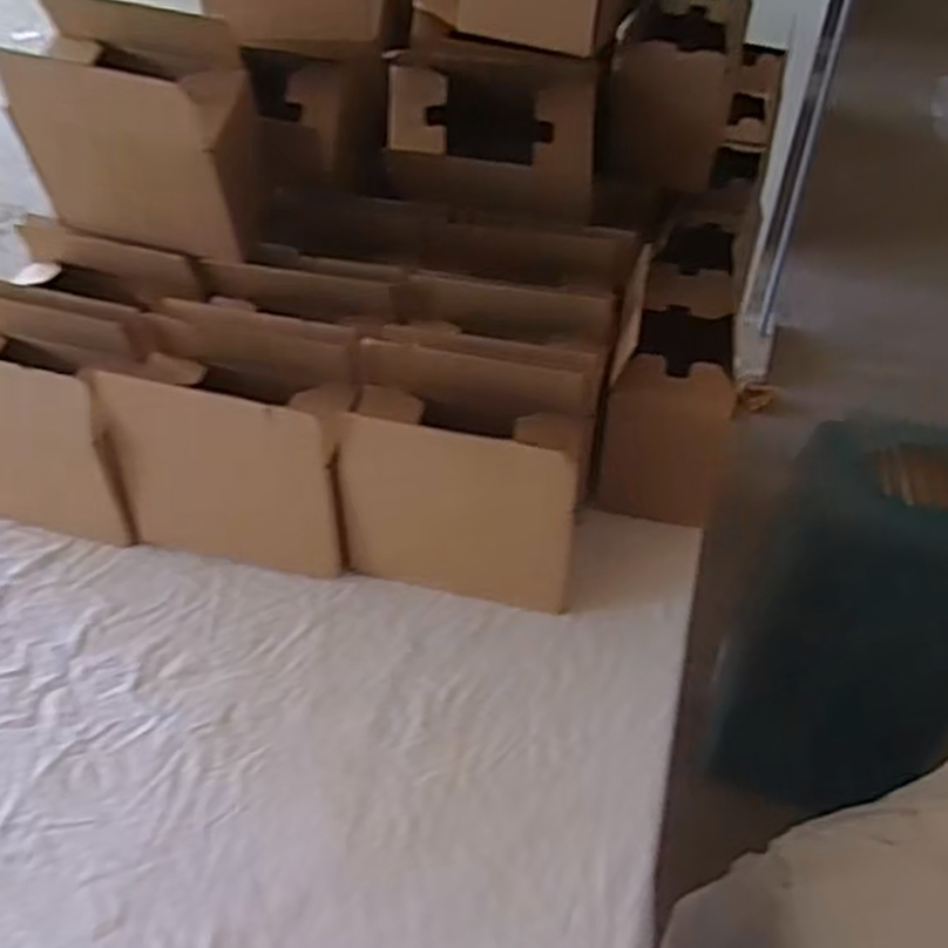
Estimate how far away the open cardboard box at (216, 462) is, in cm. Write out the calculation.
Endpoints: (90, 373), (341, 572)
Real span ≈ 33.9 cm
Apparent span = √((341 - 90)² + (572 - 373)²) = 320 px
Focal length ≈ 940 px
Distance from the camera = focal length × real span / apparent span = 940 × 33.9 / 320 = 99.6 cm
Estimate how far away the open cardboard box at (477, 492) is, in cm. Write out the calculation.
Endpoints: (338, 454), (580, 495)
Real span ≈ 25.1 cm
Apparent span = √((580 - 338)² + (495 - 454)²) = 245 px
Distance from the camera = focal length × real span / apparent span = 940 × 25.1 / 245 = 96.3 cm
